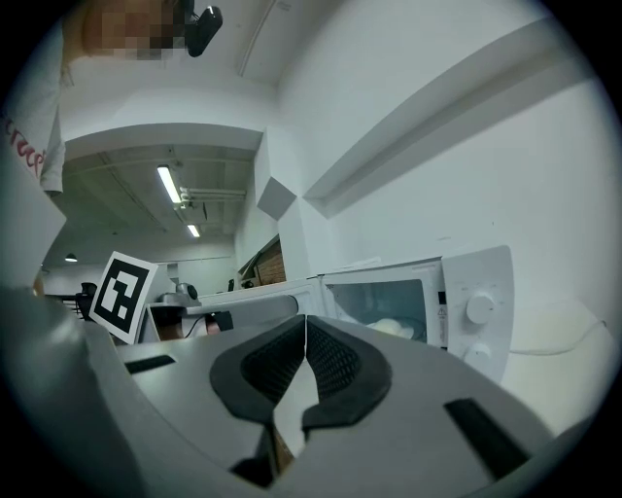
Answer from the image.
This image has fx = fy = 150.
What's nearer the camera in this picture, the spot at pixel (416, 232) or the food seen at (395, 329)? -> food seen at (395, 329)
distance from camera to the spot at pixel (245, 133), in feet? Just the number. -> 3.1
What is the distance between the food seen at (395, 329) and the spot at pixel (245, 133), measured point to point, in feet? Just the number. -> 4.8
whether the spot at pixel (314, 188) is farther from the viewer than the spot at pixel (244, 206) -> No
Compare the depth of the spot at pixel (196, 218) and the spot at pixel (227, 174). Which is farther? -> spot at pixel (196, 218)
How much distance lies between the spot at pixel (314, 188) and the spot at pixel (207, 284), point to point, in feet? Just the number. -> 17.9
